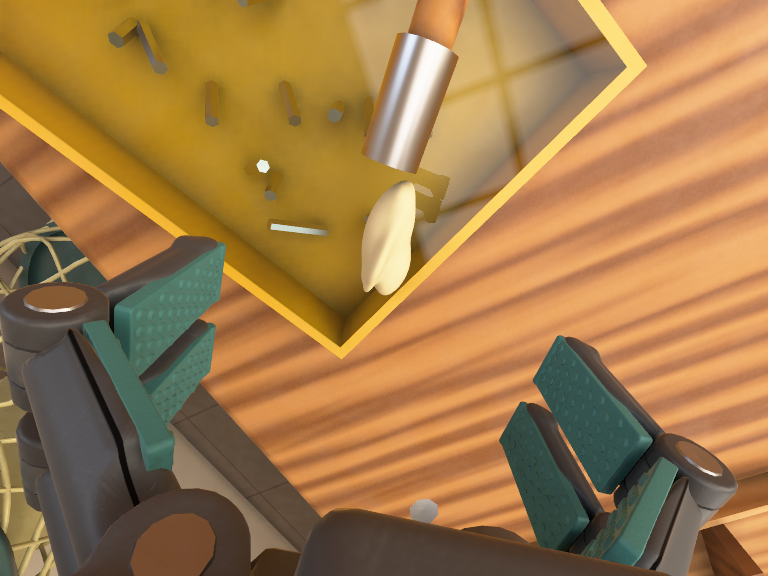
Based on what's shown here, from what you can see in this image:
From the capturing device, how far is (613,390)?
0.10 m

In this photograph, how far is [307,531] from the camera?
165.6cm

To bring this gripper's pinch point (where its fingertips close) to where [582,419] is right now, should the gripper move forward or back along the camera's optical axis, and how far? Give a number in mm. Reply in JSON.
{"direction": "back", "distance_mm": 27}

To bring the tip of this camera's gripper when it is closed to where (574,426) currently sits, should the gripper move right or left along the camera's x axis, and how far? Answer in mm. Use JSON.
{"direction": "right", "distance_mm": 57}

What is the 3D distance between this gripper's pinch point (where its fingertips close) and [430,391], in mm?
317

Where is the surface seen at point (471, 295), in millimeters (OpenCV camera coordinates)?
(88, 8, 381)

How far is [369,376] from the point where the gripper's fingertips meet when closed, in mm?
300

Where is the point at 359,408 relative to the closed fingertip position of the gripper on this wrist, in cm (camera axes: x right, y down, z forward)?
(-2.7, 11.8, 30.9)

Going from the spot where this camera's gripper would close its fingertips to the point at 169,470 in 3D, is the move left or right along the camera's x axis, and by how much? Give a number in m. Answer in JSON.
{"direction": "left", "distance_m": 0.030}

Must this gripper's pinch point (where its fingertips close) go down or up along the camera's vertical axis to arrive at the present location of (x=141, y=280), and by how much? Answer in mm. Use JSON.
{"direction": "up", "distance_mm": 24}

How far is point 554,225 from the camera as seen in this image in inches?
13.80

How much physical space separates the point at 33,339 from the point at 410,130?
20.7cm

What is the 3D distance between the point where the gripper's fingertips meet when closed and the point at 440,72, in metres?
0.17

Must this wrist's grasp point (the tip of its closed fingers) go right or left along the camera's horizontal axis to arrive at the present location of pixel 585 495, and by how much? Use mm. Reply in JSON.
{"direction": "right", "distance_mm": 59}

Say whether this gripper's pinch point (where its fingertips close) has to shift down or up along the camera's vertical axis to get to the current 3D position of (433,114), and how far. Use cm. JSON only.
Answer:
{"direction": "up", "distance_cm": 12.9}

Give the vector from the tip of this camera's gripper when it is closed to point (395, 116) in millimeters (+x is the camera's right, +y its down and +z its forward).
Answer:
(9, -124, 91)

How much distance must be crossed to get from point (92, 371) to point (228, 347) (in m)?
0.37

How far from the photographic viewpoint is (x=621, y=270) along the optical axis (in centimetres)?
36.8

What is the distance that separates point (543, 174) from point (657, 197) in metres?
0.11

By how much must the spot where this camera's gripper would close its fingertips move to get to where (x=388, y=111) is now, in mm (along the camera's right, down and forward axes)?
(5, -128, 93)
